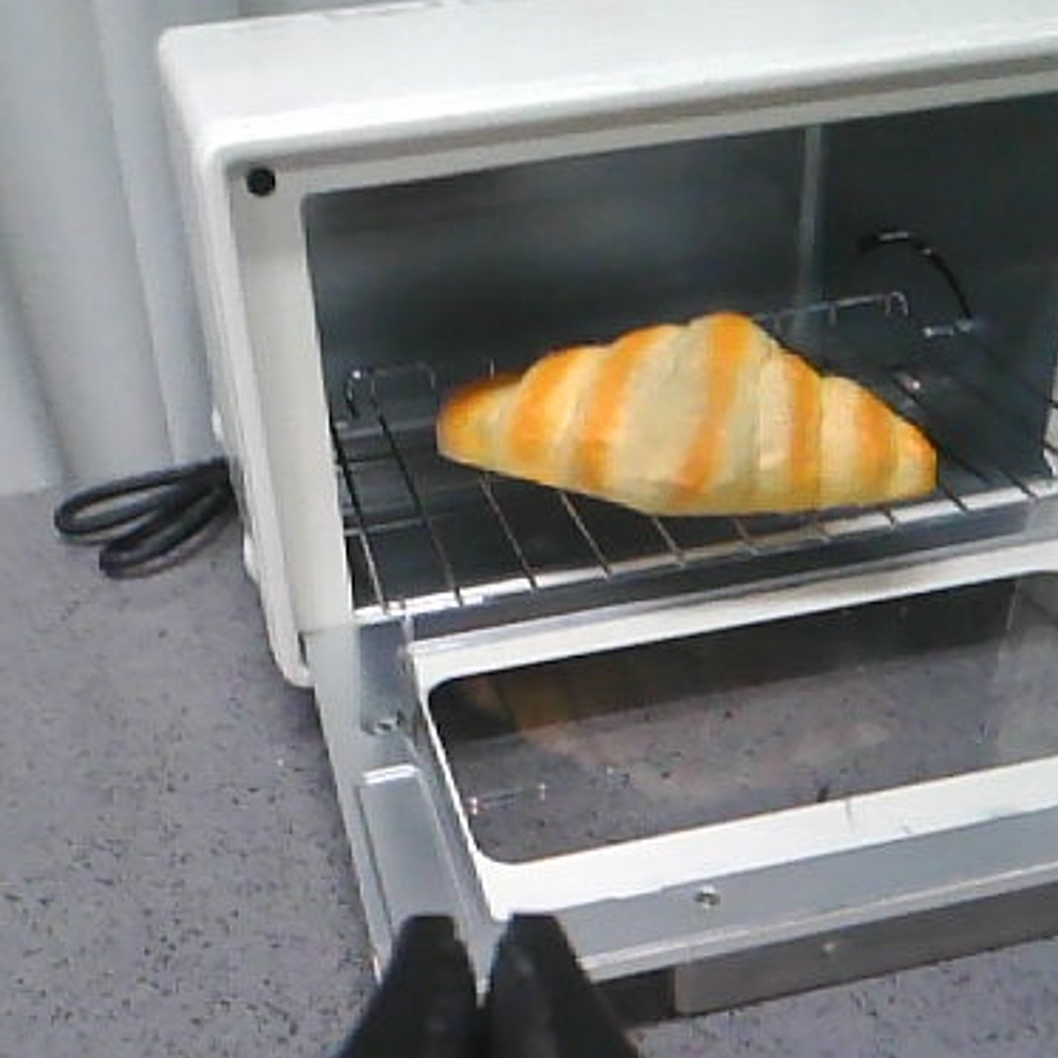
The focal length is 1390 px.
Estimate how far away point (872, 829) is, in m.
0.369
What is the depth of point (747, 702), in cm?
48.3
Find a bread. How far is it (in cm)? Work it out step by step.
Location: (699, 418)
Endpoints: (437, 422), (888, 408)
Span in the image = √((888 - 437)² + (422 - 408)²) = 451 px
Physical span ≈ 13.9 cm
Depth = focal length × physical span / span in the image = 1390 × 13.9 / 451 = 42.8 cm
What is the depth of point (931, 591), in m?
0.471
